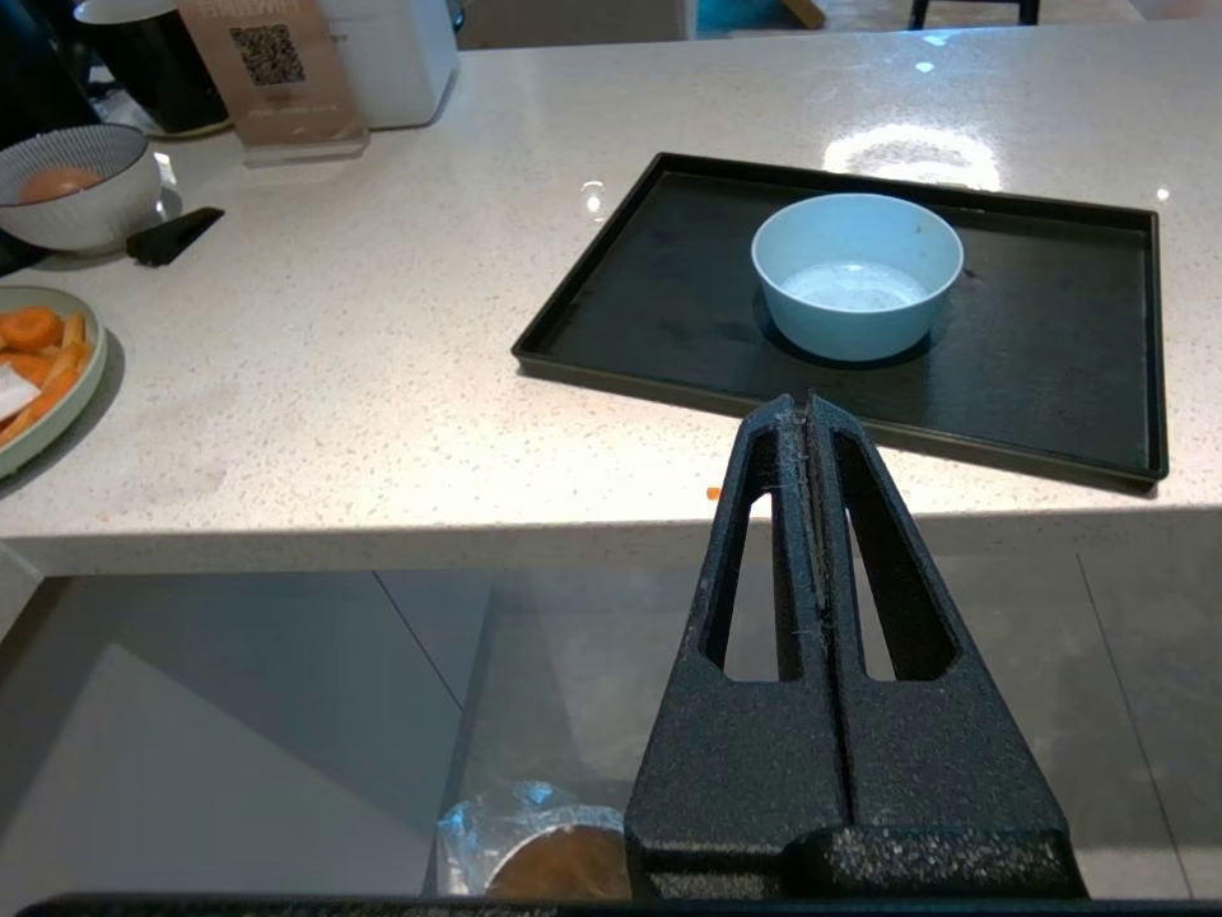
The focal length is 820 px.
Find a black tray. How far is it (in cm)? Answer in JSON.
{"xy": [1025, 390], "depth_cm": 45.6}
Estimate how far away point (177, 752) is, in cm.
57.5
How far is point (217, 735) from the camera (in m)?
0.61
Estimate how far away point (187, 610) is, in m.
0.59
